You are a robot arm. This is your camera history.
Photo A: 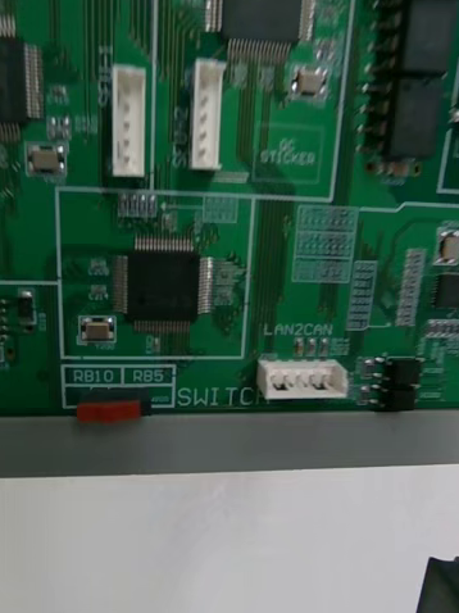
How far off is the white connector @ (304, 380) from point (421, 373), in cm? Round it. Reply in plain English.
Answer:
The straight-line distance between point (421, 373) and the white connector @ (304, 380) is 2 cm.
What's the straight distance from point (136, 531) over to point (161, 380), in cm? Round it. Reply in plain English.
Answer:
The segment joining point (136, 531) and point (161, 380) has a length of 10 cm.
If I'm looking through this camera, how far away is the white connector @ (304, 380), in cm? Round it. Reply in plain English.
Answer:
The camera is separated from the white connector @ (304, 380) by 8 cm.
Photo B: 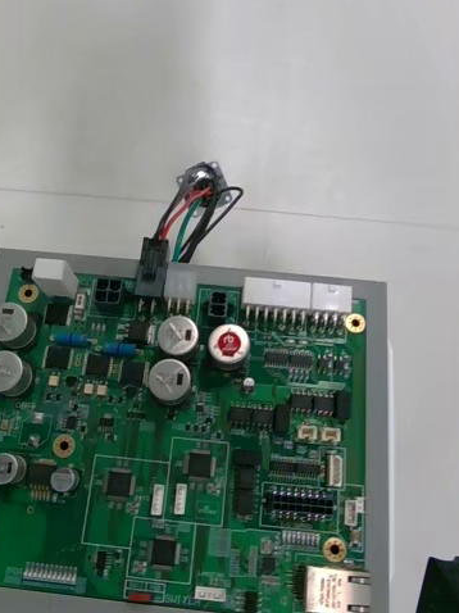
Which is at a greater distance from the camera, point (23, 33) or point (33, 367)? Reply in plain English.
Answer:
Measured from the camera, the farther of point (23, 33) and point (33, 367) is point (23, 33).
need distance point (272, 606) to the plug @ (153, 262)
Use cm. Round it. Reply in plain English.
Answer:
The segment joining point (272, 606) and the plug @ (153, 262) has a length of 16 cm.
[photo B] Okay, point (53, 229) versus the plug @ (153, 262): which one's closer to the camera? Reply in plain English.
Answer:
Checking point (53, 229) against the plug @ (153, 262), the one with less depth is the plug @ (153, 262).
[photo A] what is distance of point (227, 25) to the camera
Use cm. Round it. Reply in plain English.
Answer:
The camera sees point (227, 25) at a depth of 6 cm.
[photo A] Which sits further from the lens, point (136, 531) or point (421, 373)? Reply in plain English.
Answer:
Of point (421, 373) and point (136, 531), the camera is farther from point (136, 531).
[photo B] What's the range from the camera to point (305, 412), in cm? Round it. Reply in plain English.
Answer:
The z-distance from the camera to point (305, 412) is 22 cm.
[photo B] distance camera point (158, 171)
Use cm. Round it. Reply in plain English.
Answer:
Judging by eye, point (158, 171) is 43 cm from the camera.
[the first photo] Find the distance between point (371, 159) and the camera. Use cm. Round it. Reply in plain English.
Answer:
Seen from the camera, point (371, 159) lies at a depth of 7 cm.
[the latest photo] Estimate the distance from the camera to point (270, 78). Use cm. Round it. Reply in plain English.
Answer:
The depth at point (270, 78) is 47 cm.
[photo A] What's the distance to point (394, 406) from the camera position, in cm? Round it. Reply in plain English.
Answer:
Relative to the camera, point (394, 406) sits at a depth of 8 cm.
